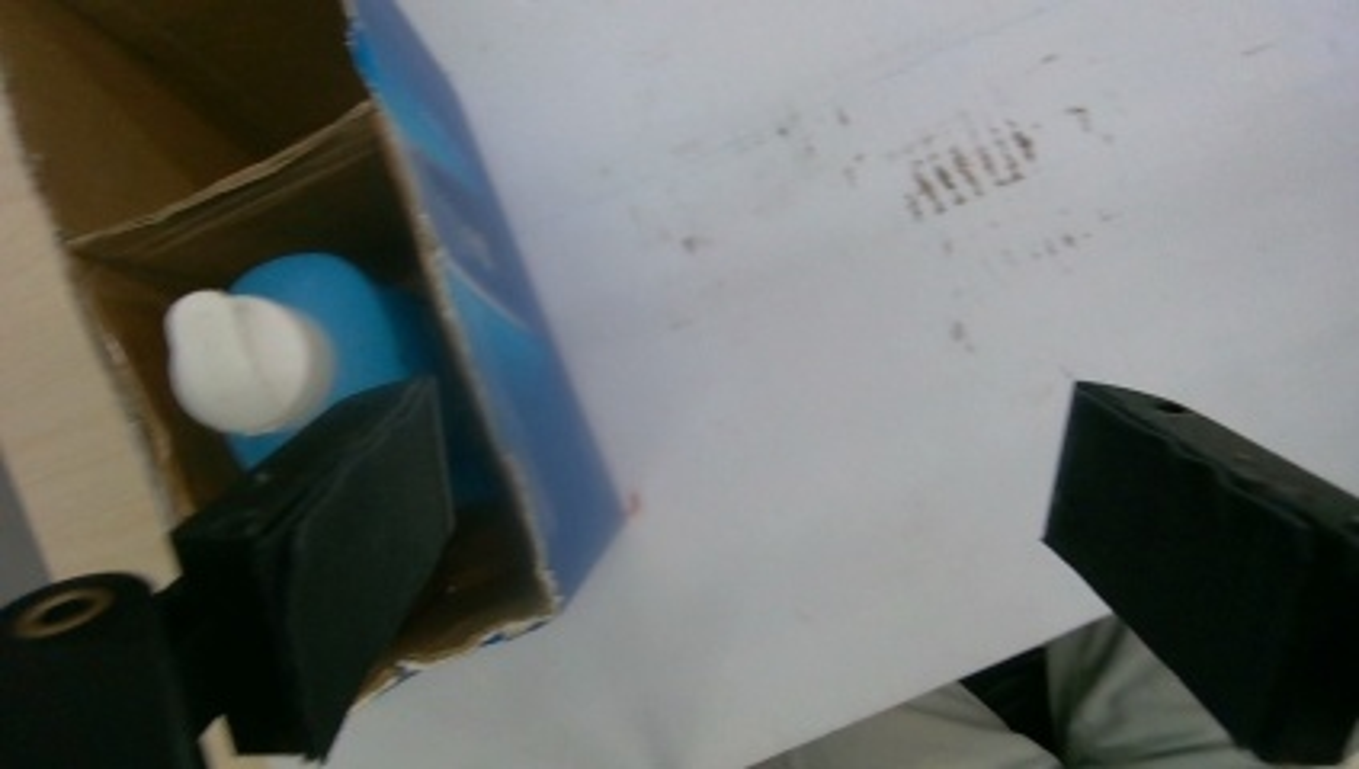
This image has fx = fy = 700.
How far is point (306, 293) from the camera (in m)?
0.189
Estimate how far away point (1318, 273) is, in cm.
35.4
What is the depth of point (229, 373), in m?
0.157
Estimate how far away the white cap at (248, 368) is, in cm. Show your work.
Real size: about 3.3 cm
Endpoints: (248, 296), (248, 434)
Size in pixels = 434 - 296 = 138 px
Distance = focal length * real size / size in pixels = 700 * 3.3 / 138 = 16.7 cm
